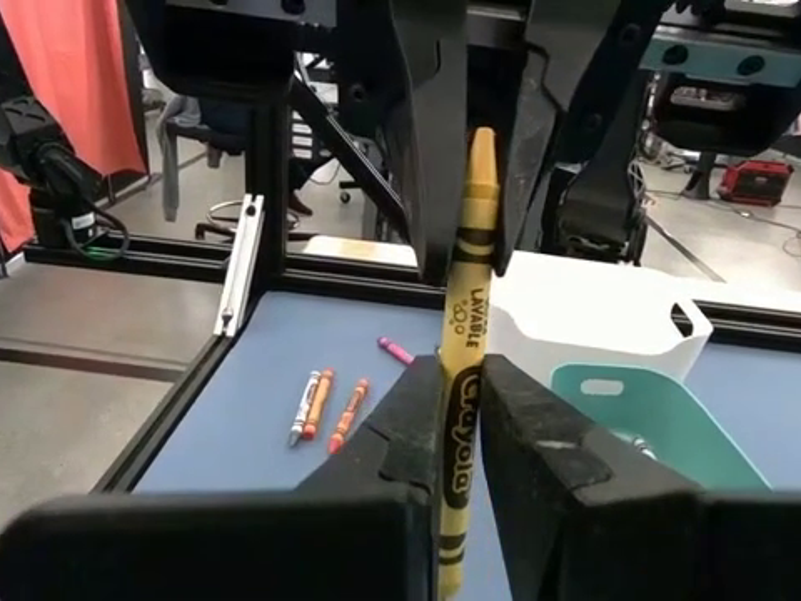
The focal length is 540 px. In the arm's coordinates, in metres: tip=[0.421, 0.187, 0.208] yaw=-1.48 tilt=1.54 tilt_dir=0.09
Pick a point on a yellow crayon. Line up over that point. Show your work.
Yellow crayon: pixel (464, 341)
Spot straight below the gripper: (455, 390)
Offset right in the picture ≈ 0.000 m
Offset up in the picture ≈ -0.004 m
Picture right, in the arm's axes = (cos(yaw), sin(yaw)) = (cos(-1.48), sin(-1.48)) = (0.091, -0.996)
Picture up, in the arm's axes = (-sin(yaw), cos(yaw)) = (0.996, 0.091)
Move = offset right * picture right + offset up * picture up = 0.000 * (0.091, -0.996) + (-0.004) * (0.996, 0.091) = (-0.004, 0.000) m
New position = tip + move = (0.421, 0.187) + (-0.004, 0.000) = (0.417, 0.187) m
Length of the move = sqrt((-0.004)^2 + 0.000^2) = 0.004 m
Already lined up (within 0.02 m)? 0.004 < 0.02, so yes
